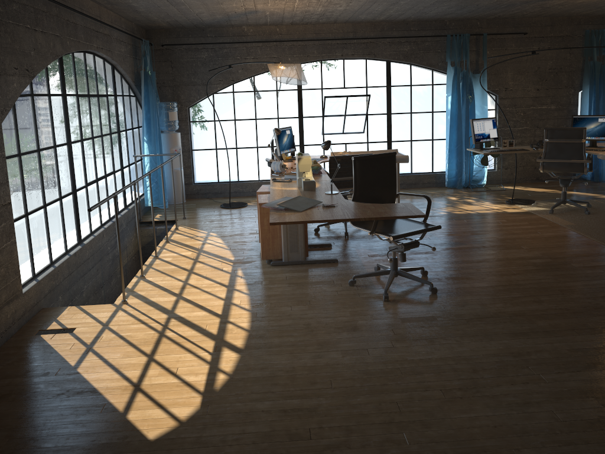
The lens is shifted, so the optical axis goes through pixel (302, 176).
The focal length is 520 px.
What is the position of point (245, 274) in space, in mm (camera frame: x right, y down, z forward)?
(-486, 838, 4447)

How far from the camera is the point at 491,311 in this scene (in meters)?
3.52

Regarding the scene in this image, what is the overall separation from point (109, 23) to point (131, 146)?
17.0 meters

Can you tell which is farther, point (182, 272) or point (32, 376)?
point (182, 272)

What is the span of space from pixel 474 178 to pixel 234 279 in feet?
16.2

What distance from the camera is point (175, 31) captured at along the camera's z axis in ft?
24.8

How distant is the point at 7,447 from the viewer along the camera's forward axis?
2.30m

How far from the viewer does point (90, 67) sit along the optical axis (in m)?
24.8

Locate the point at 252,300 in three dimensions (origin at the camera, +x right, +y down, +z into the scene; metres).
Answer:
(-0.37, 0.92, 3.87)

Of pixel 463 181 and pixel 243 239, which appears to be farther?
pixel 463 181

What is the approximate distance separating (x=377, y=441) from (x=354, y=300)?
5.18ft

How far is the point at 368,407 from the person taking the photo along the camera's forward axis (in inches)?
98.4

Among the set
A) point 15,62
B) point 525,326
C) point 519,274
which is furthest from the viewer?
point 519,274

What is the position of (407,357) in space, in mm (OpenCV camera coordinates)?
(598, 1026, 2958)

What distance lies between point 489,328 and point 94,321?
2632 millimetres

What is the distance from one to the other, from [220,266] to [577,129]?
4292mm

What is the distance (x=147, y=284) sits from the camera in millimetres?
4292

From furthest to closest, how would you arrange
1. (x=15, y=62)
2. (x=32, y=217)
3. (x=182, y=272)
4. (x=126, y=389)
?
(x=32, y=217) > (x=182, y=272) > (x=15, y=62) > (x=126, y=389)

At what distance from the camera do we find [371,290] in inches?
157

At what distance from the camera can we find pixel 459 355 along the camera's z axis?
2.96 meters

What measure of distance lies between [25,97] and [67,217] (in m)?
14.0

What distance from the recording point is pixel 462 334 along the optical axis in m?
3.20

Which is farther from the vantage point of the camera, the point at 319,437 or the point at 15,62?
the point at 15,62
